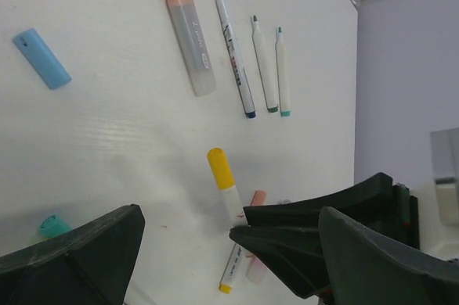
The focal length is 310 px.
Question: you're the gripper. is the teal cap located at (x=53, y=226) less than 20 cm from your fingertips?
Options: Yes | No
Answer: Yes

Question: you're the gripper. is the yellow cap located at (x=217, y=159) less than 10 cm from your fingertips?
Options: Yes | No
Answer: Yes

